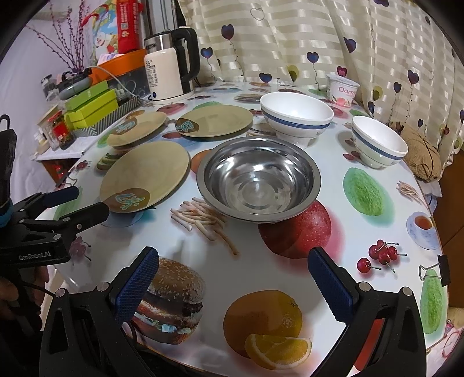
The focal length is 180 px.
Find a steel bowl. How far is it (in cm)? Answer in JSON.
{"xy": [255, 179], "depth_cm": 21.9}
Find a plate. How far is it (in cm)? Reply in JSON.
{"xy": [218, 119], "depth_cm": 33.5}
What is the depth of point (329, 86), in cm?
41.6
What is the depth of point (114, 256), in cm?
16.5
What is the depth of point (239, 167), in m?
0.22
